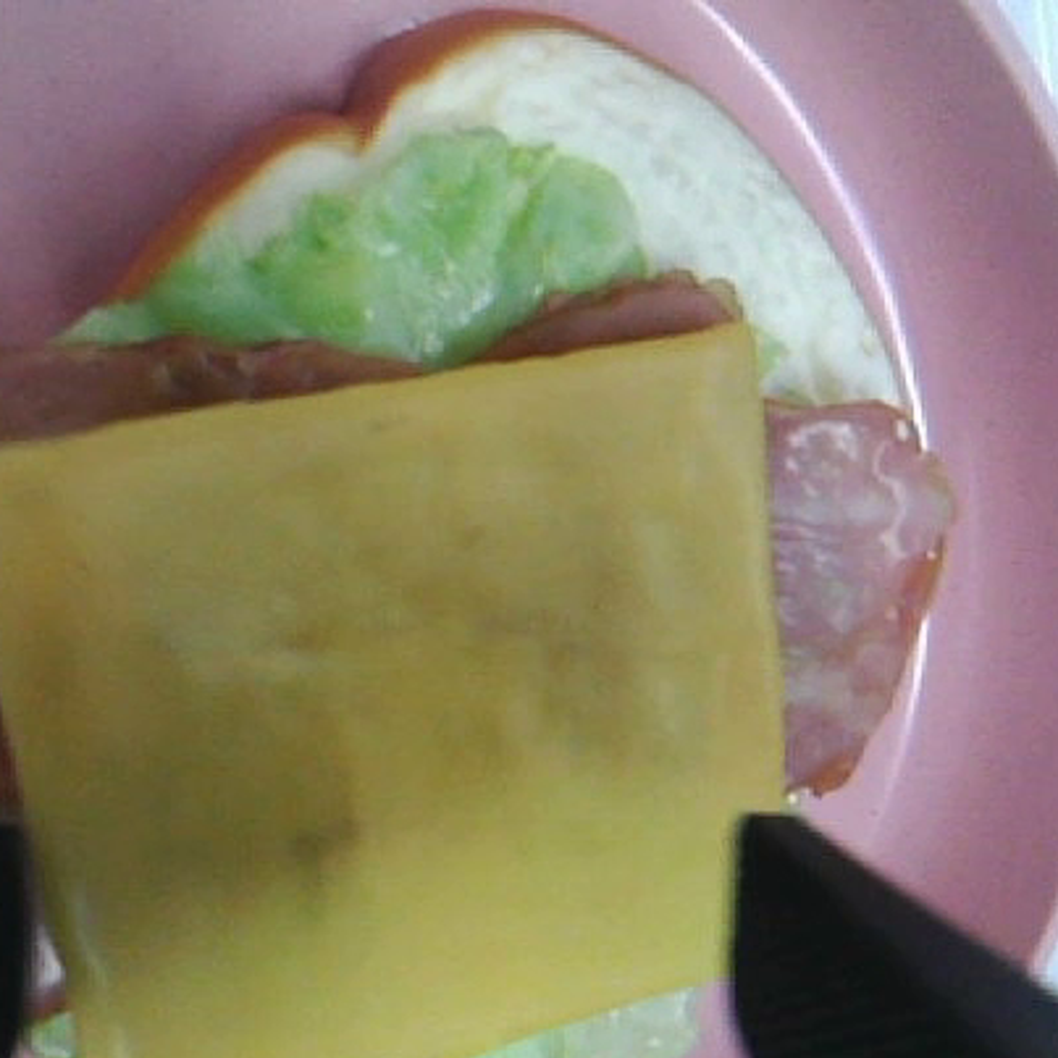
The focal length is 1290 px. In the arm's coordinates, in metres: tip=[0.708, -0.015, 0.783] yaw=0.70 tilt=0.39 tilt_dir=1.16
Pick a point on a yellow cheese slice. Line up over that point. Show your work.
Yellow cheese slice: pixel (381, 762)
Going straight down, the gripper lands at: (345, 878)
Gap right in the image ≈ 0.004 m
Gap up in the image ≈ 0.011 m
Image right, in the arm's axes = (cos(yaw), sin(yaw)) = (cos(0.70), sin(0.70)) = (0.765, 0.644)
Image up, in the arm's axes = (-sin(yaw), cos(yaw)) = (-0.644, 0.765)
Move = gap right × image right + gap up × image up = 0.004 × (0.765, 0.644) + 0.011 × (-0.644, 0.765) = (-0.004, 0.011) m
Target = tip + move = (0.708, -0.015) + (-0.004, 0.011) = (0.704, -0.004) m
Length of the move = √((-0.004)² + 0.011²) = 0.012 m
Lined up to begin with (within 0.02 m)? 0.012 < 0.02, so yes
